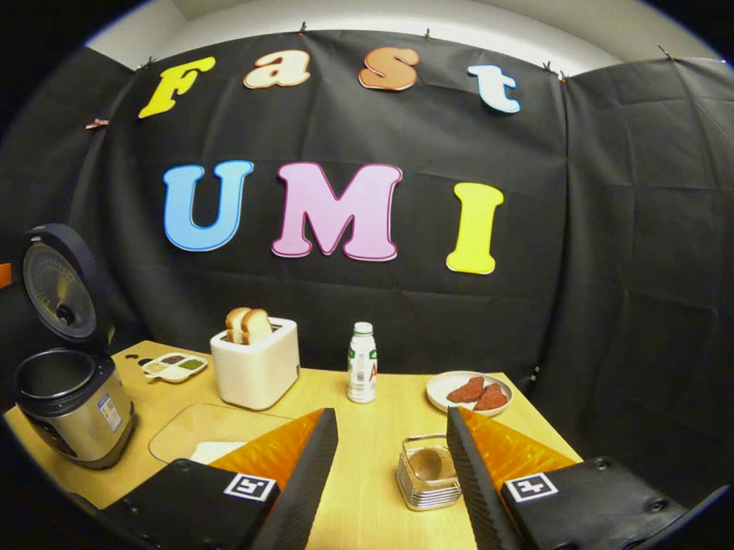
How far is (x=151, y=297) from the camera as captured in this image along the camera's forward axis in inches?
30.93

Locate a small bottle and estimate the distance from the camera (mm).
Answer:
[359, 364], 581 mm

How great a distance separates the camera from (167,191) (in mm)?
756

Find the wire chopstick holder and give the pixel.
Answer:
[428, 474]

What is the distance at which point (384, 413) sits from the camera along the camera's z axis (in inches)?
21.53

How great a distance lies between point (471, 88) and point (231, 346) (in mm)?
1150

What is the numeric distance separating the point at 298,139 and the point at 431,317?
74.0 centimetres

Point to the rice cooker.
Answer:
(74, 397)

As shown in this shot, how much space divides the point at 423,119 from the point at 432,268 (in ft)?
1.798

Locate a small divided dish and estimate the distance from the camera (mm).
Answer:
(174, 367), 585 mm

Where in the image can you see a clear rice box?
[207, 430]

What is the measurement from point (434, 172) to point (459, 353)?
0.653 m

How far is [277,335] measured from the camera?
57.7cm

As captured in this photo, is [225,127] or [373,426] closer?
[373,426]

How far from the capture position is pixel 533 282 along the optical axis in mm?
877

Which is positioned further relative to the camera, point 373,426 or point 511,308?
point 511,308

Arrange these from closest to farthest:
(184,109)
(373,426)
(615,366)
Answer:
(373,426) → (615,366) → (184,109)

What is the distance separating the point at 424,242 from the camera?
837 millimetres

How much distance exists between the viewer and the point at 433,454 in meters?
0.305

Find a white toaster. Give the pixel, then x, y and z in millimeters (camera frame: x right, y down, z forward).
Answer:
(255, 367), at (-212, 193, 494)

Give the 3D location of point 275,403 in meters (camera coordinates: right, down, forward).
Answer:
(-0.205, 0.312, 0.555)

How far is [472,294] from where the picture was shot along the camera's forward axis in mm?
862

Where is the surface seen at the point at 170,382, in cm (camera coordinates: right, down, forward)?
(-47.8, 28.0, 53.6)
